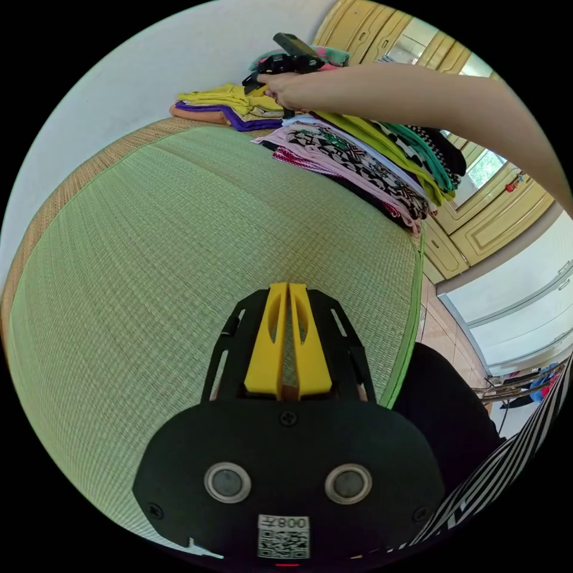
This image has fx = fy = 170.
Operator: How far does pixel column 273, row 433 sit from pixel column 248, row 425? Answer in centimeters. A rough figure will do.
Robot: 1 cm.
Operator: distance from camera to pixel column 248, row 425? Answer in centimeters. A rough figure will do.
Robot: 5 cm.
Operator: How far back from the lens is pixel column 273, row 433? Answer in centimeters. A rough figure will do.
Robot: 4 cm.
